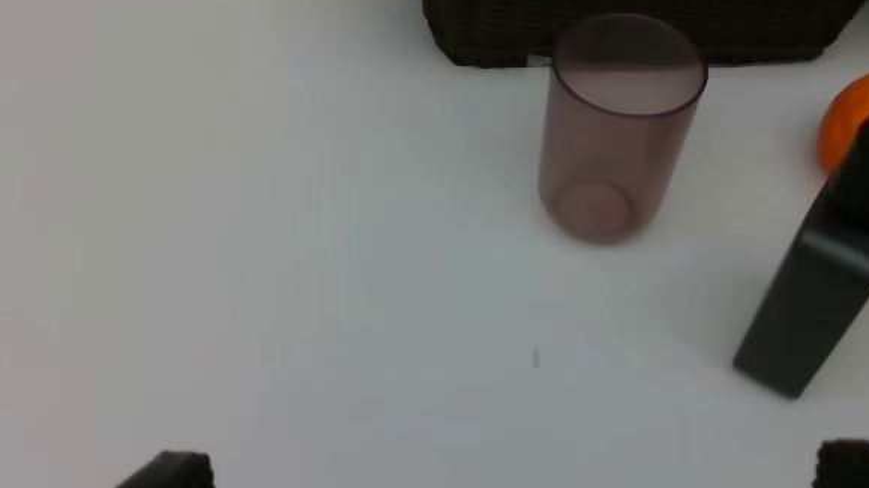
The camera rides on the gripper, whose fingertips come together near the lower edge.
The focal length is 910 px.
<question>Find the depth of the cup.</question>
<answer>Approximately 15.2 inches</answer>
<question>Measure the sideways offset of the cup from the jaws.</question>
<answer>2.1 inches right</answer>
<question>Straight-line distance, gripper fingertips to the bottle?</question>
<answer>Approximately 9.9 inches</answer>
